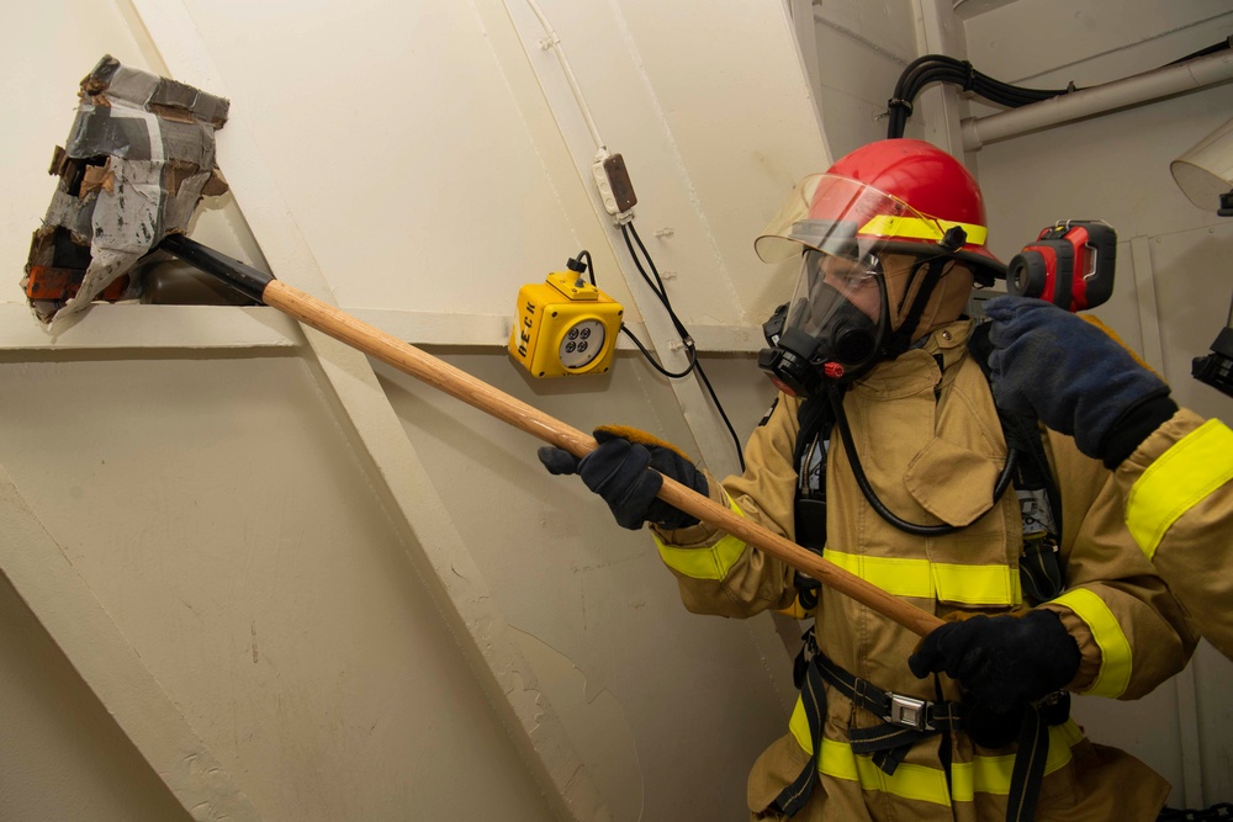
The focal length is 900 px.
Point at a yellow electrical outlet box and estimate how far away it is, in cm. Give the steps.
Pixel: (565, 327)
Edge pixels: (511, 332), (619, 324)
Size in the image = sqrt((619 - 511)^2 + (332 - 324)^2) = 108 px
Actual size ≈ 16.6 cm
Distance from the camera = focal length * actual size / size in the image = 900 * 16.6 / 108 = 138.3 cm
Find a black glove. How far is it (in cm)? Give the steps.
Pixel: (1074, 378)
Edge pixels: (985, 312), (1148, 433)
Size in the image = sqrt((1148 - 985)^2 + (433 - 312)^2) = 203 px
Actual size ≈ 23.4 cm
Distance from the camera = focal length * actual size / size in the image = 900 * 23.4 / 203 = 103.7 cm
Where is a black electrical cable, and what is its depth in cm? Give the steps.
Pixel: (681, 329)
Edge pixels: (624, 223), (742, 470)
Size in the image = sqrt((742 - 624)^2 + (470 - 223)^2) = 274 px
Actual size ≈ 49.0 cm
Distance from the camera = focal length * actual size / size in the image = 900 * 49.0 / 274 = 160.9 cm
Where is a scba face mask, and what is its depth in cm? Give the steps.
Pixel: (827, 323)
Edge pixels: (784, 391), (873, 254)
Size in the image = sqrt((873 - 784)^2 + (391 - 254)^2) = 163 px
Actual size ≈ 23.5 cm
Distance from the camera = focal length * actual size / size in the image = 900 * 23.5 / 163 = 129.8 cm
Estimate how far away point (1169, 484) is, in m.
0.979
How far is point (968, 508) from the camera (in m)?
1.196
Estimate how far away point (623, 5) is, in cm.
169.8
